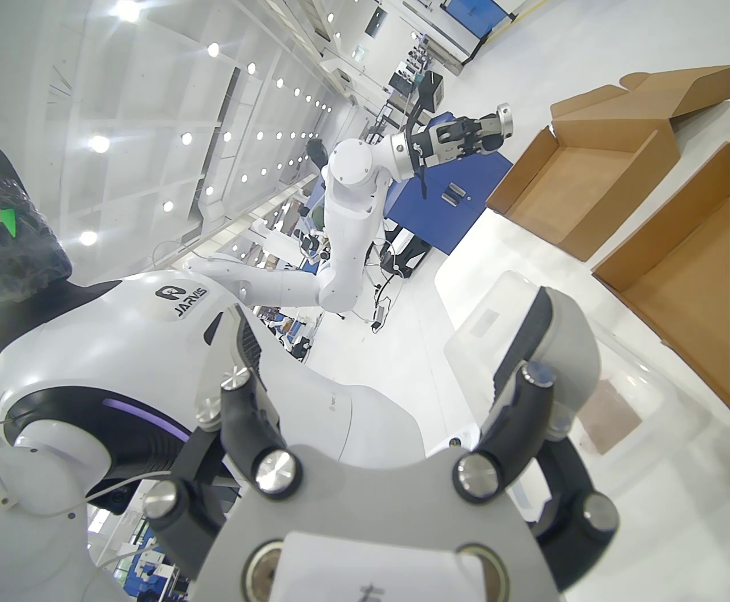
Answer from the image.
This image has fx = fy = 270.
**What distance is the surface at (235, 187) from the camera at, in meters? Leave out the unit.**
4.954

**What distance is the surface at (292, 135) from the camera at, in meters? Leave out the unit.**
5.262

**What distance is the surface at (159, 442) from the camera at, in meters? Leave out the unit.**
0.307

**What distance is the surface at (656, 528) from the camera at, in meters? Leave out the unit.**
0.237

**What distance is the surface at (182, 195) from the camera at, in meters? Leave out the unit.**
4.011

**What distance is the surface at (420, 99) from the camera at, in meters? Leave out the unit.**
0.461

